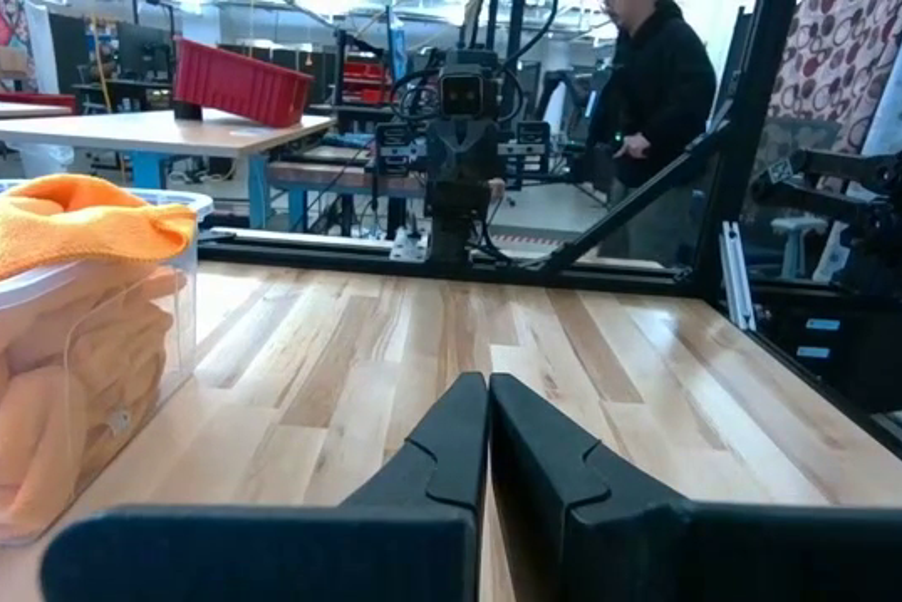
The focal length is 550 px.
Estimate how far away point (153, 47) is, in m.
3.830
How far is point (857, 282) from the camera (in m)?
0.785
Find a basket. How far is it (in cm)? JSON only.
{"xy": [230, 83], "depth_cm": 190.1}
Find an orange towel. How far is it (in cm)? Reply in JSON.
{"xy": [62, 218], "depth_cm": 27.8}
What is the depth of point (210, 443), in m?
0.380
